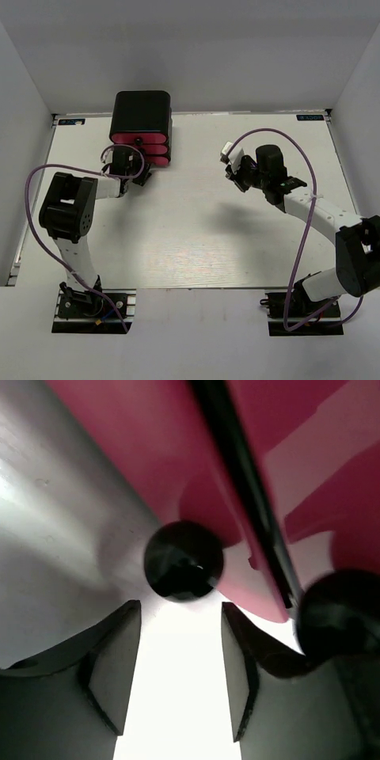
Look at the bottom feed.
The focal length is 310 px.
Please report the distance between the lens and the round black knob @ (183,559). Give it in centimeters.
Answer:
9.6
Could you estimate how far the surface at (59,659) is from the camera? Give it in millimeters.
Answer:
78
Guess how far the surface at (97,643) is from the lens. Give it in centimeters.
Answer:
9.0
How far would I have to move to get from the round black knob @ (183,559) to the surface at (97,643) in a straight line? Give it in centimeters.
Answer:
3.6
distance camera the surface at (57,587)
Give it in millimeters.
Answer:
121
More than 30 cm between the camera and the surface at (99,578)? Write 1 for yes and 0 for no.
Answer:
0
